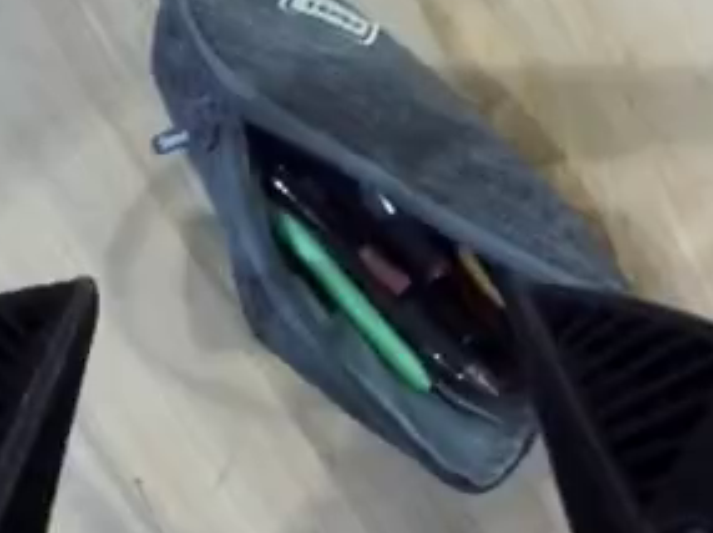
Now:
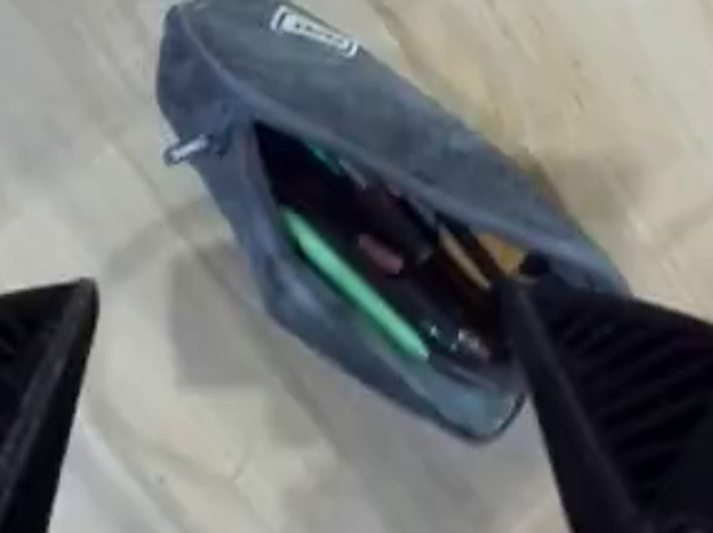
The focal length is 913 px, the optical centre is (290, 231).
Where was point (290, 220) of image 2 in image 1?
[285, 226]
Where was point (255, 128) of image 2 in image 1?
[245, 128]
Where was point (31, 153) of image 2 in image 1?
[15, 123]
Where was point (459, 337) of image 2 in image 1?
[467, 368]
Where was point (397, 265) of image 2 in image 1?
[403, 283]
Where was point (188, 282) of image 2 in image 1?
[178, 276]
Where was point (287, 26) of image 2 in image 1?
[298, 4]
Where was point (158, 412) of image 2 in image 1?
[140, 409]
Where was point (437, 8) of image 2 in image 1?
out of view
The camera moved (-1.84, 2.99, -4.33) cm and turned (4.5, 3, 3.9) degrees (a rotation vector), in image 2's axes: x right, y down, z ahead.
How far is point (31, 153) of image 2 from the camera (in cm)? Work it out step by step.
In image 1: (15, 123)
Lens distortion: small
With the camera's turn undone = (15, 123) rotated by (-4.5, -3, -3.9) degrees = (-41, 215)
Parallax in x = -41 − 31 = -72 px
Pixels from centre = -41 − 290 = -331 px
Depth = (focal length × move right − pixels from centre × move ahead) ÷ parallax = (913 × (-1.84) − (-331) × (-4.33)) ÷ (-72) = (-1679.92 − 1433.23) ÷ (-72) = -3113.15 ÷ (-72) = 43.2 cm
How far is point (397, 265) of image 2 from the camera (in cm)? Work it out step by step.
In image 1: (403, 283)
Lens distortion: small
With the camera's turn undone = (403, 283) rotated by (-4.5, -3, -3.9) degrees = (361, 349)
Parallax in y = 349 − 265 = 84 px
Pixels from centre = 349 − 231 = 118 px
Depth = (focal length × move down − pixels from centre × move ahead) ÷ parallax = (913 × 2.99 − 118 × (-4.33)) ÷ 84 = (2729.87 − (-510.94)) ÷ 84 = 3240.81 ÷ 84 = 38.6 cm
